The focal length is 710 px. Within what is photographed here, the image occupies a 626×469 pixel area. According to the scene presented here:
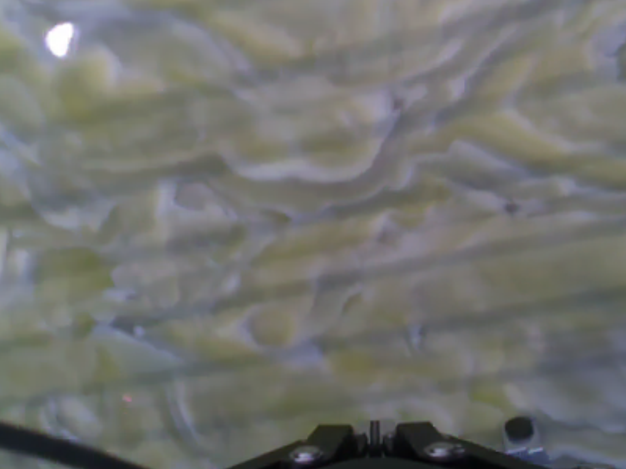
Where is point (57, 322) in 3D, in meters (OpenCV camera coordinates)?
(-0.150, 0.052, 0.440)

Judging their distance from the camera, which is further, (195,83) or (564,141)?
(195,83)

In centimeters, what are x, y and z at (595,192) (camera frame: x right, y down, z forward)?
(14.4, -2.2, 35.1)

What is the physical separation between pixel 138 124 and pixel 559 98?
217mm

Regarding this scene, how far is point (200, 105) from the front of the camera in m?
0.376

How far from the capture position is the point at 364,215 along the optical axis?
0.380m

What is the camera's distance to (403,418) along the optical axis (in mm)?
420

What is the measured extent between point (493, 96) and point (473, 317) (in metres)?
0.123

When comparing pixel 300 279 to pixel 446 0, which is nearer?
pixel 446 0

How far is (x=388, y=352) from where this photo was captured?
0.407 meters

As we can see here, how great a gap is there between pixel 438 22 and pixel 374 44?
0.108ft

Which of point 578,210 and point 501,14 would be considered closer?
point 501,14

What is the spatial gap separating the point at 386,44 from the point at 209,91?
0.095m

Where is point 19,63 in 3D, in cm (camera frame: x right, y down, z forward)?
(-15.0, -8.8, 38.7)

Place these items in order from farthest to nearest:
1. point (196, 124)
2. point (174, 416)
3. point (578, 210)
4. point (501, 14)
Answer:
point (174, 416) > point (196, 124) > point (578, 210) > point (501, 14)

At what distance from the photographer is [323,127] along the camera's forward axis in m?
0.367

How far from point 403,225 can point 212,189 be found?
10.5cm

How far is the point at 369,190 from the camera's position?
0.374 m

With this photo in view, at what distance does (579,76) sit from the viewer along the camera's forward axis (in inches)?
13.15

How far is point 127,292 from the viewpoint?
0.424 metres

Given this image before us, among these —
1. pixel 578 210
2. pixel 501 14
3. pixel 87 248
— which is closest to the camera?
pixel 501 14

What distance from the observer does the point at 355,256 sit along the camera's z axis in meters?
0.389

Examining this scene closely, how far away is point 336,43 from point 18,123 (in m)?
0.178
